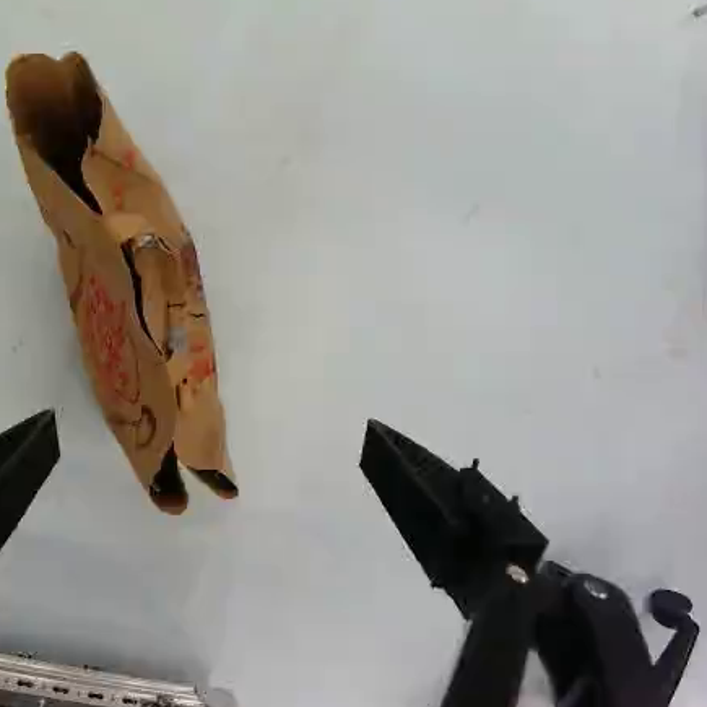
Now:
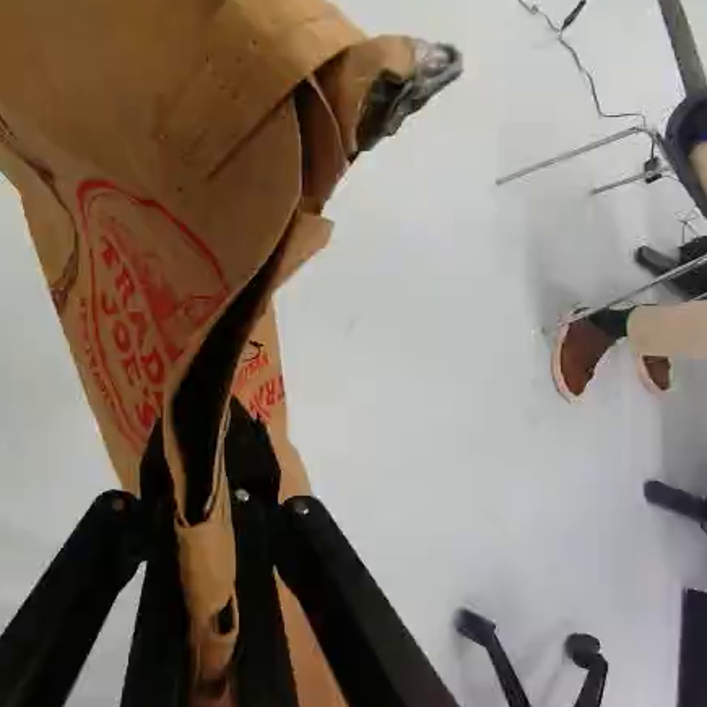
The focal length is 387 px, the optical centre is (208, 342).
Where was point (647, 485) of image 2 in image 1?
out of view
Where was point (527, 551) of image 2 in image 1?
[634, 502]
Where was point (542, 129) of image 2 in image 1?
out of view
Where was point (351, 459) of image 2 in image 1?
[447, 385]
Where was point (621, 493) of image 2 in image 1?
out of view
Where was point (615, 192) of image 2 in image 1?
out of view
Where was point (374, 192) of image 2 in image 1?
[532, 2]
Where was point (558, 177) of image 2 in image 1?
out of view
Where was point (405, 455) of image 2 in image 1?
[516, 385]
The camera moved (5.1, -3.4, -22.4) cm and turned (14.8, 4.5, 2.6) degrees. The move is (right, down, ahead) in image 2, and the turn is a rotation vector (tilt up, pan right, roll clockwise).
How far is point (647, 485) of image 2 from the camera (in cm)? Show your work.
In image 1: out of view, so can't triangulate
Depth by eye ~ 119.2 cm
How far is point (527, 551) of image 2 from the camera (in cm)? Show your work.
In image 1: (634, 502)
Lens distortion: too large to triangulate
Depth by eye ~ 100.6 cm
